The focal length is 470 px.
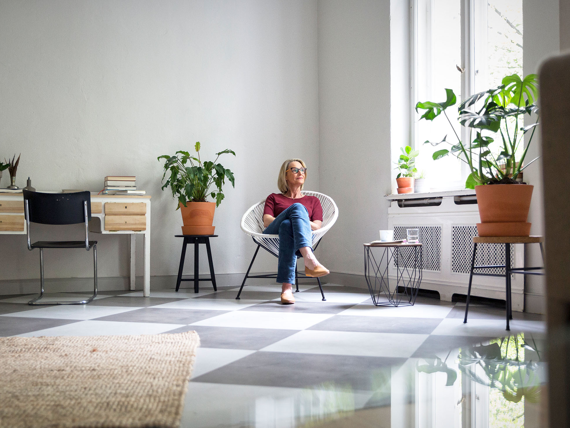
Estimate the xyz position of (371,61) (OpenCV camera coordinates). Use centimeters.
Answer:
(71, -125, 390)

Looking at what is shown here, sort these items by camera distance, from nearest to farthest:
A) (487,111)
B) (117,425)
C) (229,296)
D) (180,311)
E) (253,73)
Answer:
(117,425)
(487,111)
(180,311)
(229,296)
(253,73)

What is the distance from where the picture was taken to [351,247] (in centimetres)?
408

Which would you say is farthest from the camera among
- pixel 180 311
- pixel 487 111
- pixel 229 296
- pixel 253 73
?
pixel 253 73

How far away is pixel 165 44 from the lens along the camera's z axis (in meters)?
4.10

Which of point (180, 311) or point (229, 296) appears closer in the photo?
point (180, 311)

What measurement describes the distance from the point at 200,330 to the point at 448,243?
70.3 inches

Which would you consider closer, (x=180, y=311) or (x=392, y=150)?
(x=180, y=311)

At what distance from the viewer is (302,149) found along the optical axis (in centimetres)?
452

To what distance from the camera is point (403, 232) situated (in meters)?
3.51

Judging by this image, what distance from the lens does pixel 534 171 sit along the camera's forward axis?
262 centimetres

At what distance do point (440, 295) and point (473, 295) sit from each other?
260 mm

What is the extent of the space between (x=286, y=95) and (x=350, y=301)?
2.19 metres

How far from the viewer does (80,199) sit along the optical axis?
3188 mm

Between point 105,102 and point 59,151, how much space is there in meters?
0.55

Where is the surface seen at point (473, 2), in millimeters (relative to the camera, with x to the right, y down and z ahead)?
(1287, -1443, 3234)

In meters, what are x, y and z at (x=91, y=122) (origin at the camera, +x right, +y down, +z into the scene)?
(-1.58, -0.75, 3.86)

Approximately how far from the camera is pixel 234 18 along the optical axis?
4320 mm

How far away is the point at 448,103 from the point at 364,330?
1189mm

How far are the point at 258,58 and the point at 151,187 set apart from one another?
1544mm

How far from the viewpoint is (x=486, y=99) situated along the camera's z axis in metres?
2.27

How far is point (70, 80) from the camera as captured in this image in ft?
12.6

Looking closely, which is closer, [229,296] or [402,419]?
[402,419]
